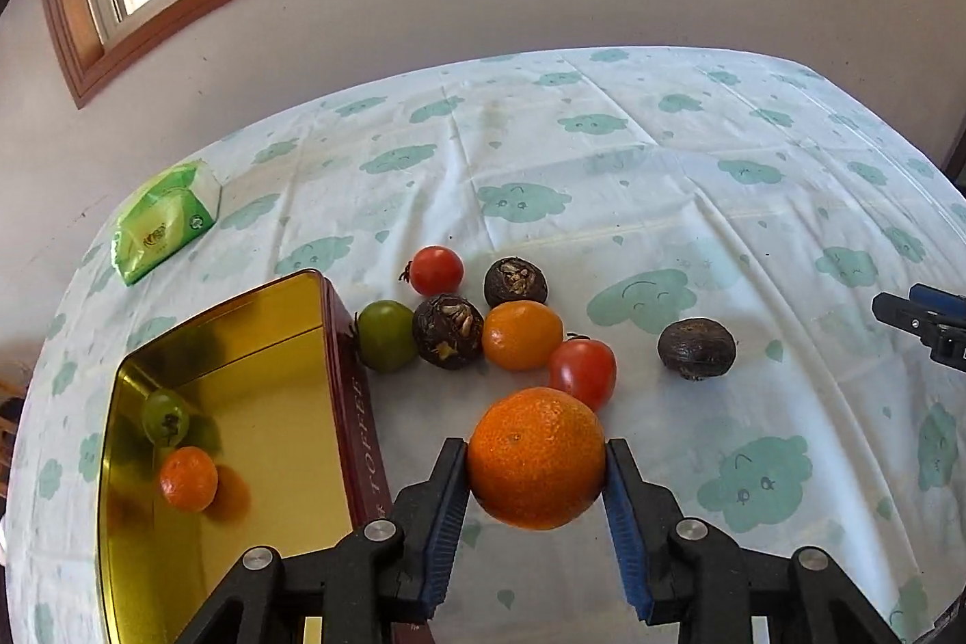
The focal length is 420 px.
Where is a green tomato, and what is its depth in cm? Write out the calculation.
Location: (385, 342)
Edge pixels: (382, 300), (389, 372)
Size in pixels = √((389 - 382)² + (372 - 300)²) = 72 px
Actual size ≈ 3.7 cm
Distance = focal length · actual size / size in pixels = 420 · 3.7 / 72 = 21.6 cm
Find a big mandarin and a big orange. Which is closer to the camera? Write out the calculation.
Big mandarin: at (522, 333), depth ≈ 19.7 cm
Big orange: at (537, 444), depth ≈ 10.1 cm
Depths: 10.1 < 19.7
Answer: big orange
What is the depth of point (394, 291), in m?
0.252
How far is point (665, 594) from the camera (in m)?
0.063
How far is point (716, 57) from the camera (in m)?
0.510
